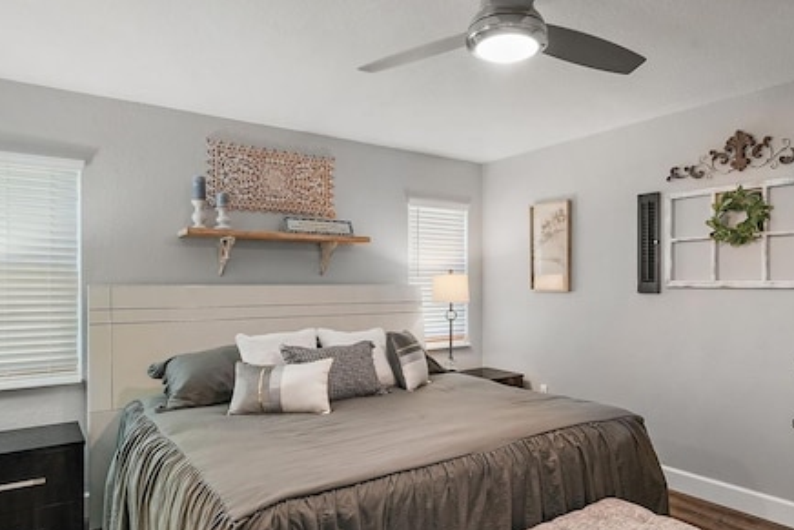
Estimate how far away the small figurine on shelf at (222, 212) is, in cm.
357.4
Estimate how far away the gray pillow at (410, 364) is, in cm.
340.2
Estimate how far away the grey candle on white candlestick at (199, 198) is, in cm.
348.3
